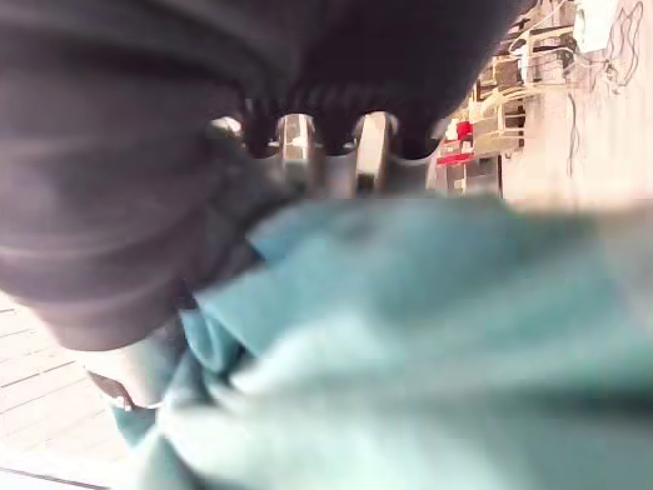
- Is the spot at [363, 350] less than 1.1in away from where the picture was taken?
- no
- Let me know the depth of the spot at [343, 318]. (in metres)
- 0.071m
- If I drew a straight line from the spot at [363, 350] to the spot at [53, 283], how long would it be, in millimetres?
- 65mm
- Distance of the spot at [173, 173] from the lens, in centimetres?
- 7.6cm
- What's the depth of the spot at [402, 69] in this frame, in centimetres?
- 7.3cm
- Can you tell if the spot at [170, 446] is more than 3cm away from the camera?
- yes
